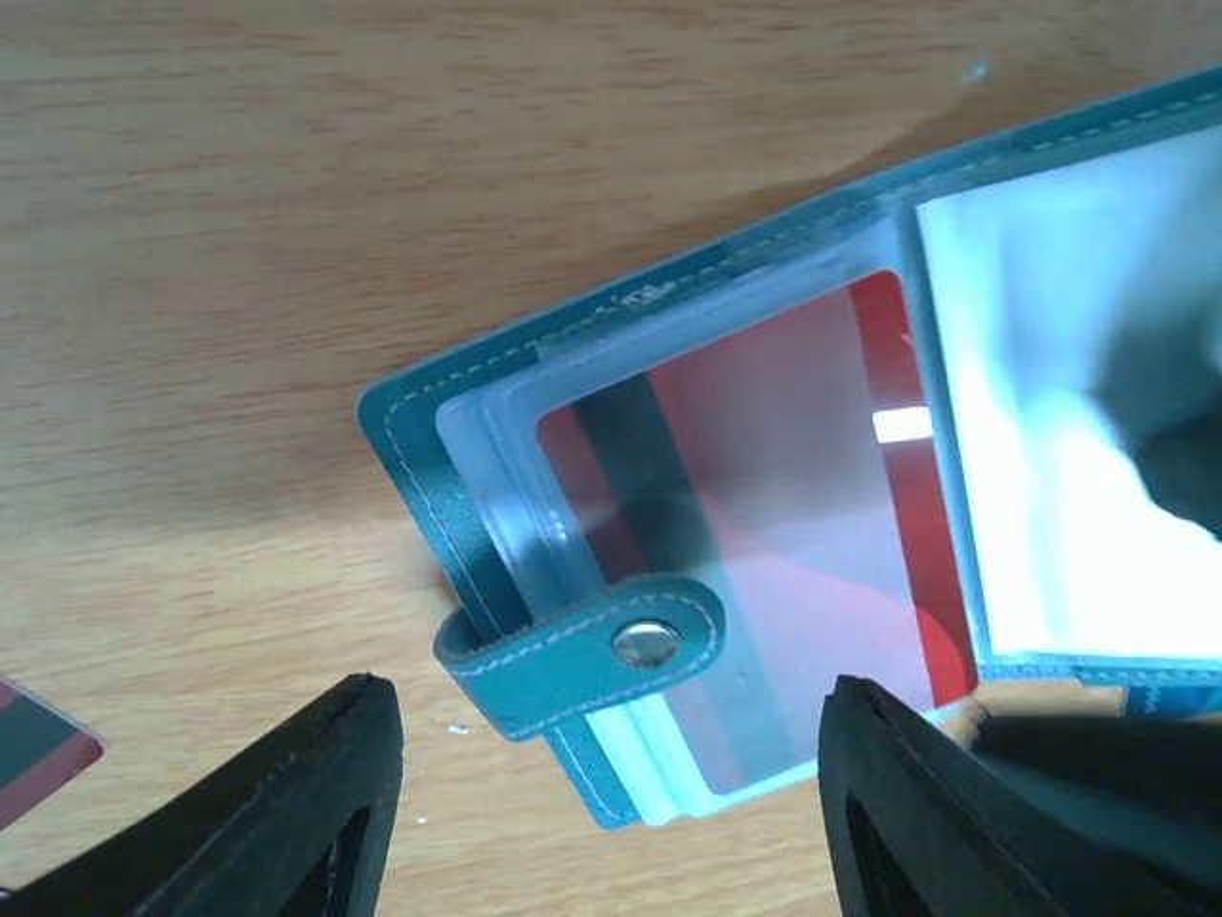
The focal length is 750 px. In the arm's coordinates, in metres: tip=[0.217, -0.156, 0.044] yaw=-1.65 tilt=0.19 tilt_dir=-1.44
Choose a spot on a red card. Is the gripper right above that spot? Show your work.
Red card: pixel (764, 478)
Going straight down, the gripper lands at: (595, 658)
Offset right in the picture ≈ 0.026 m
Offset up in the picture ≈ 0.021 m
Picture right, in the arm's axes = (cos(yaw), sin(yaw)) = (cos(-1.65), sin(-1.65)) = (-0.079, -0.997)
Picture up, in the arm's axes = (-sin(yaw), cos(yaw)) = (0.997, -0.079)
Move = offset right · picture right + offset up · picture up = 0.026 · (-0.079, -0.997) + 0.021 · (0.997, -0.079) = (0.019, -0.028) m
Target = tip + move = (0.217, -0.156) + (0.019, -0.028) = (0.236, -0.184) m
Distance to move = √(0.019² + (-0.028)²) = 0.034 m
Lined up (within 0.02 m)? 0.034 ≥ 0.02, so no
